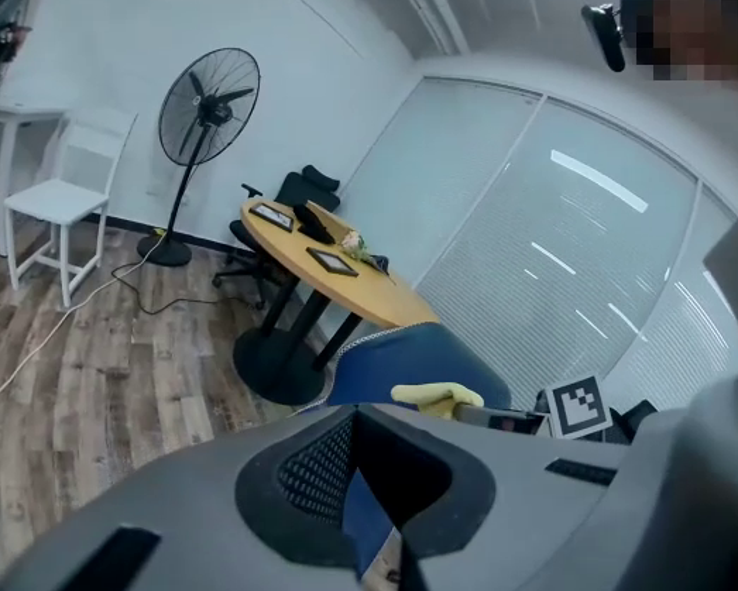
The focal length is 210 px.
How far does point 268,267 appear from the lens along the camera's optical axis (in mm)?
1616

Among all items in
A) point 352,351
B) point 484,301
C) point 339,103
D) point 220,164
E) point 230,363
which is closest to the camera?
point 352,351

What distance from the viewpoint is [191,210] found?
1.290 m

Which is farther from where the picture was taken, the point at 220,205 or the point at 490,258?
the point at 220,205

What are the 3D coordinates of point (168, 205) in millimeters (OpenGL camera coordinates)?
(-1478, 696, -1139)

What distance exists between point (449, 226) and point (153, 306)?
5.624 feet

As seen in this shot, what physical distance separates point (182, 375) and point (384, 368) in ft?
2.825

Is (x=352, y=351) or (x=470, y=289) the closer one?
(x=352, y=351)

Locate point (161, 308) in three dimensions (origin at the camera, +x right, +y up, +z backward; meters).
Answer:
(-1.093, -0.061, -0.836)

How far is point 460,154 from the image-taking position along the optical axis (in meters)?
1.211

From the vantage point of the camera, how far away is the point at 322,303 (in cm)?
74.5

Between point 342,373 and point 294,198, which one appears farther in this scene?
point 294,198

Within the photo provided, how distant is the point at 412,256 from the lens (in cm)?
132.4

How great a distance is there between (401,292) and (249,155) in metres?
1.539

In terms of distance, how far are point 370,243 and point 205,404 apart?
136.7 cm

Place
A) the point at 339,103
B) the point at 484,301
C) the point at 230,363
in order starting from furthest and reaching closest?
the point at 339,103, the point at 484,301, the point at 230,363

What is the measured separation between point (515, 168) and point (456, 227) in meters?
0.508

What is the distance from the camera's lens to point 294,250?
1.766 feet

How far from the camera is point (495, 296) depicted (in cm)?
102.2

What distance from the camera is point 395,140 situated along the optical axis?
5.004 feet

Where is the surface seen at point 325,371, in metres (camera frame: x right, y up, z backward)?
(-0.280, -0.497, -1.315)

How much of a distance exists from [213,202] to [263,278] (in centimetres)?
75.8

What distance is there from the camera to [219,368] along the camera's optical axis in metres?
0.836
